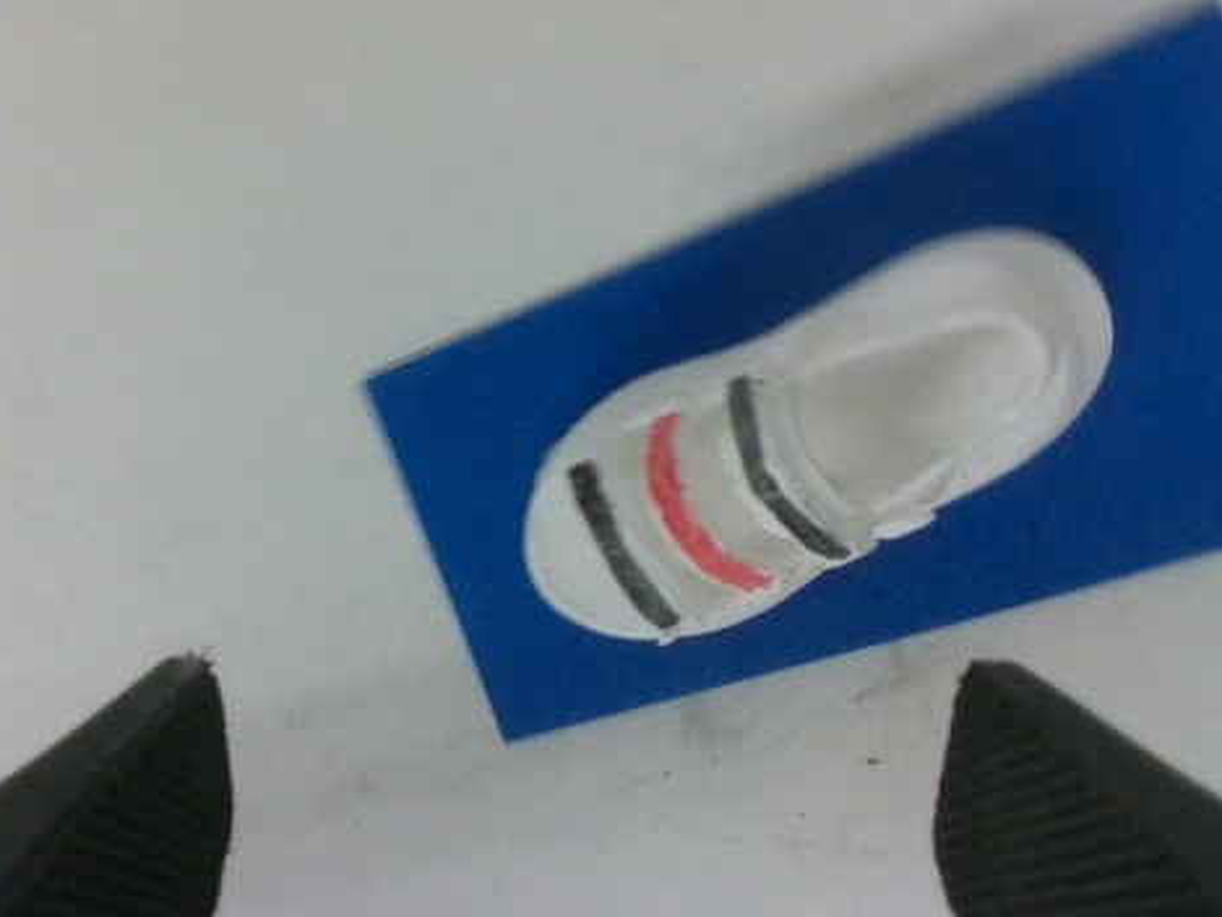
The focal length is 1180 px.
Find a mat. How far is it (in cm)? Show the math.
Pixel: (1139, 293)
Edges: (792, 200), (959, 621)
Size in the image = √((959 - 792)² + (621 - 200)²) = 453 px
Actual size ≈ 10.5 cm
Depth = focal length · actual size / size in the image = 1180 · 10.5 / 453 = 27.4 cm
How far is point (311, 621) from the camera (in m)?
0.331
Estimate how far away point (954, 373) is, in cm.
22.9
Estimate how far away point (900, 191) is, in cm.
26.6
